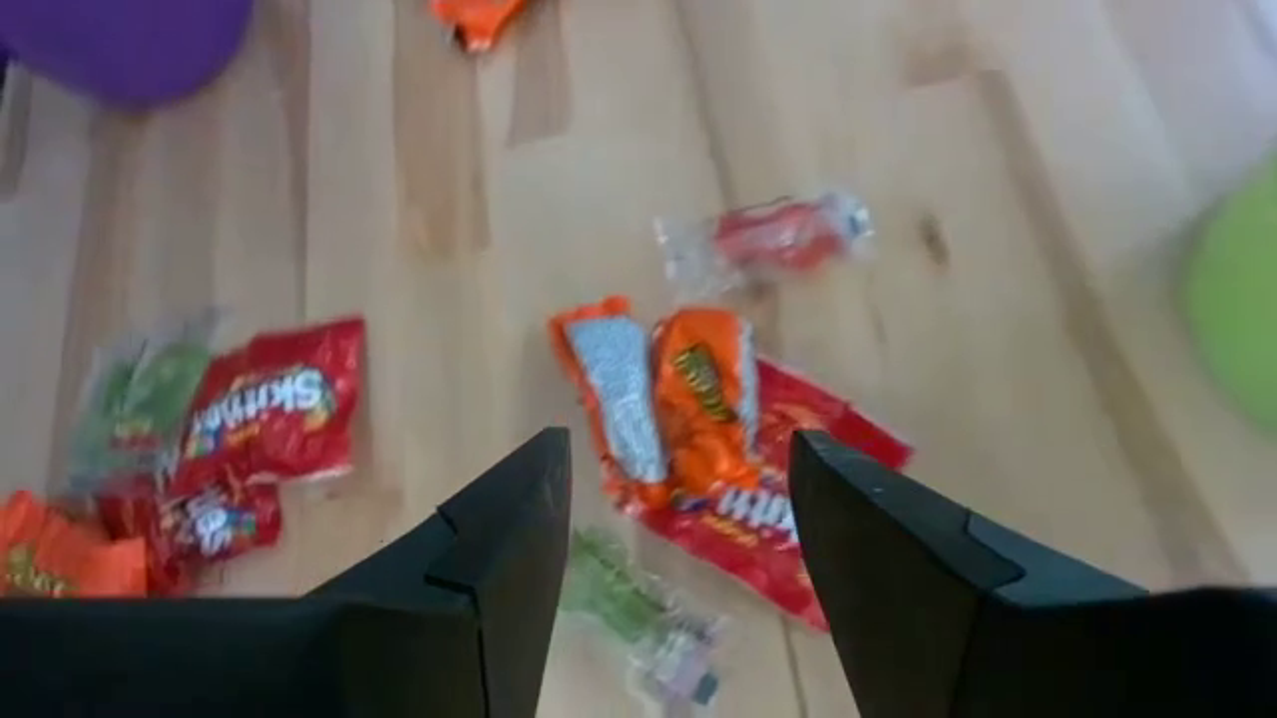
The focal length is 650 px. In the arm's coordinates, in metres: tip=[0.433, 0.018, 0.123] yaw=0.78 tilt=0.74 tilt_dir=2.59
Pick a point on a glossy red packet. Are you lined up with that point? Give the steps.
Glossy red packet: at (733, 531)
Going straight down, the gripper lands at: (741, 530)
Offset right in the image ≈ -0.003 m
Offset up in the image ≈ 0.000 m
Image right, in the arm's axes = (cos(yaw), sin(yaw)) = (cos(0.78), sin(0.78)) = (0.711, 0.703)
Image up, in the arm's axes = (-sin(yaw), cos(yaw)) = (-0.703, 0.711)
Move = offset right * image right + offset up * image up = -0.003 * (0.711, 0.703) + 0.000 * (-0.703, 0.711) = (-0.002, -0.002) m
New position = tip + move = (0.433, 0.018) + (-0.002, -0.002) = (0.431, 0.016) m
Distance to move = sqrt((-0.002)^2 + (-0.002)^2) = 0.003 m
Lined up (within 0.02 m)? 0.003 < 0.02, so yes
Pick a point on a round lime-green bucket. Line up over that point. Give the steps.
Round lime-green bucket: at (1230, 282)
Going straight down, the gripper lands at: (741, 530)
Offset right in the image ≈ 0.152 m
Offset up in the image ≈ 0.069 m
Image right, in the arm's axes = (cos(yaw), sin(yaw)) = (cos(0.78), sin(0.78)) = (0.711, 0.703)
Image up, in the arm's axes = (-sin(yaw), cos(yaw)) = (-0.703, 0.711)
Move = offset right * image right + offset up * image up = 0.152 * (0.711, 0.703) + 0.069 * (-0.703, 0.711) = (0.060, 0.156) m
New position = tip + move = (0.433, 0.018) + (0.060, 0.156) = (0.493, 0.174) m
Distance to move = sqrt(0.060^2 + 0.156^2) = 0.167 m
Already lined up (within 0.02 m)? 0.167 >= 0.02, so no
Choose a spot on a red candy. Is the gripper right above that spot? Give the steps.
Red candy: at (276, 397)
Going straight down, the gripper lands at: (741, 530)
Offset right in the image ≈ -0.178 m
Offset up in the image ≈ 0.051 m
Image right, in the arm's axes = (cos(yaw), sin(yaw)) = (cos(0.78), sin(0.78)) = (0.711, 0.703)
Image up, in the arm's axes = (-sin(yaw), cos(yaw)) = (-0.703, 0.711)
Move = offset right * image right + offset up * image up = -0.178 * (0.711, 0.703) + 0.051 * (-0.703, 0.711) = (-0.162, -0.089) m
New position = tip + move = (0.433, 0.018) + (-0.162, -0.089) = (0.271, -0.071) m
Distance to move = sqrt((-0.162)^2 + (-0.089)^2) = 0.185 m
Lined up (within 0.02 m)? 0.185 >= 0.02, so no
